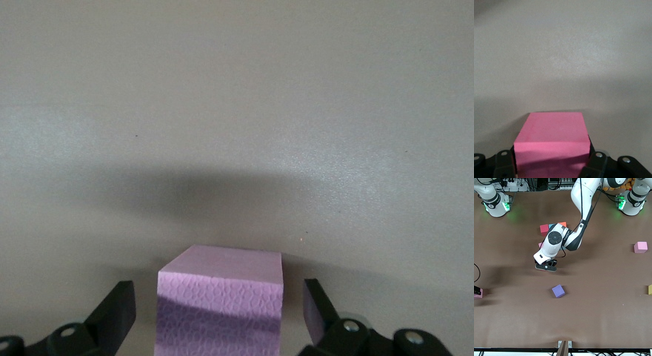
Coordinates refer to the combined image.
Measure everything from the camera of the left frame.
Give the distance from the end effector fingertips to the pale pink block @ (221, 300). Use cm. Round it. Tell me briefly. approx 3 centimetres
